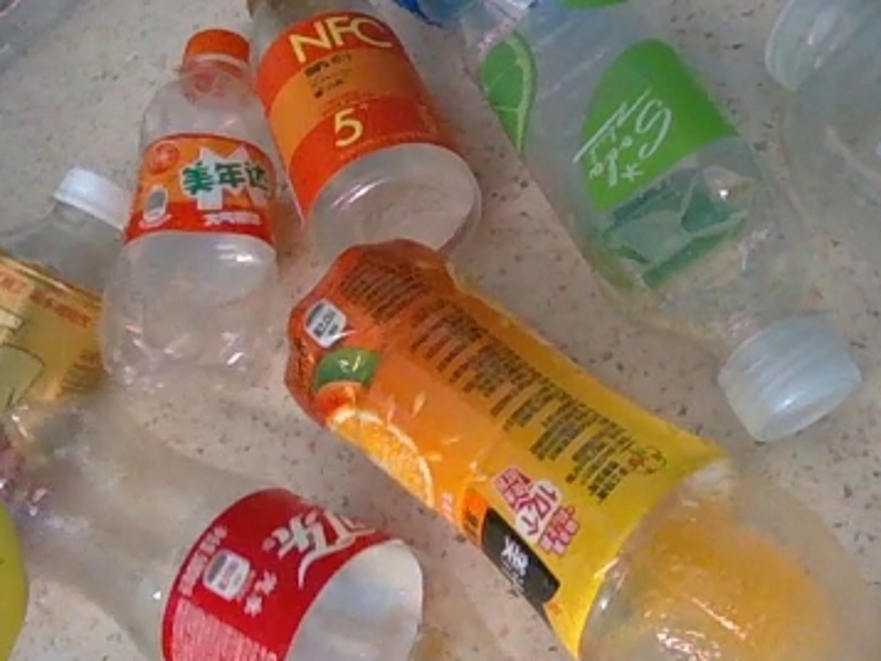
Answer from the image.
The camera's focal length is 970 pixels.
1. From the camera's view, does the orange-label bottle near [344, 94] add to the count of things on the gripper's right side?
No
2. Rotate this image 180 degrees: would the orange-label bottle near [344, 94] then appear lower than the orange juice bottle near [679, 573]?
Yes
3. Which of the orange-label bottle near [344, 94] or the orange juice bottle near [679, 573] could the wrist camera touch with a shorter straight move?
The orange juice bottle
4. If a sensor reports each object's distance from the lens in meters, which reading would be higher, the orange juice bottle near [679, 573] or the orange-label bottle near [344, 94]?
The orange-label bottle
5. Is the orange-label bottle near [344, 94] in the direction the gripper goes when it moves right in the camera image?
No
